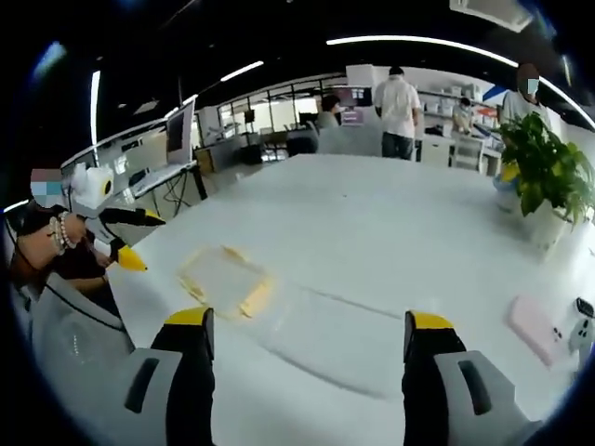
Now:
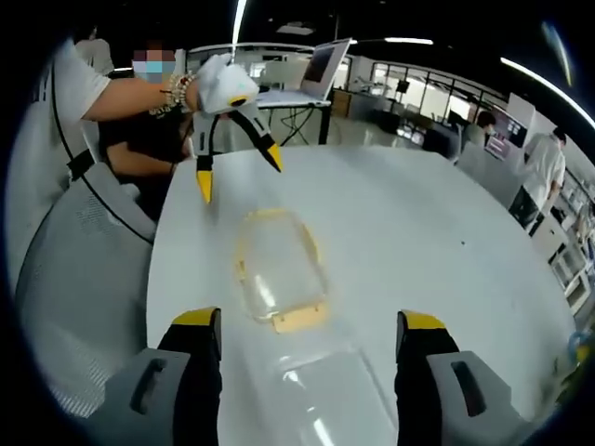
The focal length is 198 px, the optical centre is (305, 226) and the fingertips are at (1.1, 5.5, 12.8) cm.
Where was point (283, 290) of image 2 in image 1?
[235, 290]
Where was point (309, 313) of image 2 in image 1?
[261, 290]
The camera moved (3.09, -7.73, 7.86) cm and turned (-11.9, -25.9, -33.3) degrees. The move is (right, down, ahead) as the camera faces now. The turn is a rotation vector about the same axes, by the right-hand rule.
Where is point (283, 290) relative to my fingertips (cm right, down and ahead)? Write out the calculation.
Same point in image 1: (235, 290)
Lens distortion: small
Corrected for the turn = (235, 290) rotated by (11.9, 25.9, 33.3) degrees = (314, 226)
Shift in y = 226 − 290 = -64 px
Pixels from centre = 226 − 226 = 0 px
Depth = (focal length × move down − pixels from centre × move ahead) ÷ shift = (198 × (-7.73) − 0 × 7.86) ÷ (-64) = (-1530.54 − 0) ÷ (-64) = -1530.54 ÷ (-64) = 23.9 cm
Right of the camera ≈ -2.8 cm
Down from the camera ≈ 8.0 cm
Offset = (right, down, depth) − fingertips = (-2.8, 8.0, 23.9) − (1.1, 5.5, 12.8) = (-3.9, 2.5, 11.1) cm
Between the fingers? no
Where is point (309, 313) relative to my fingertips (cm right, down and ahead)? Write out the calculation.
Same point in image 1: (261, 290)
Lens distortion: small
Corrected for the turn = (261, 290) rotated by (11.9, 25.9, 33.3) degrees = (332, 240)
Shift in y = 240 − 313 = -73 px
Pixels from centre = 240 − 226 = 14 px
Depth = (focal length × move down − pixels from centre × move ahead) ÷ shift = (198 × (-7.73) − 14 × 7.86) ÷ (-73) = (-1530.54 − 110.04) ÷ (-73) = -1640.58 ÷ (-73) = 22.5 cm
Right of the camera ≈ 0.5 cm
Down from the camera ≈ 10.6 cm
Offset = (right, down, depth) − fingertips = (0.5, 10.6, 22.5) − (1.1, 5.5, 12.8) = (-0.6, 5.1, 9.7) cm
Between the fingers? no
